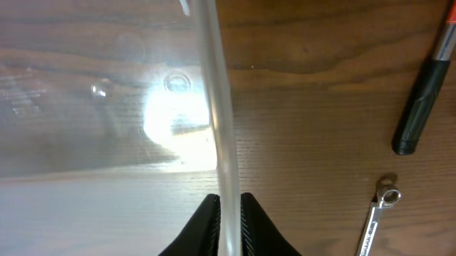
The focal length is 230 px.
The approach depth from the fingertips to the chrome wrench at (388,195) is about 10.5cm.
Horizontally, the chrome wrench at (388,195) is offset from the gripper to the right.
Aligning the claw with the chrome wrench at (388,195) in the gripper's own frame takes 15.8cm right and 8.2cm down.
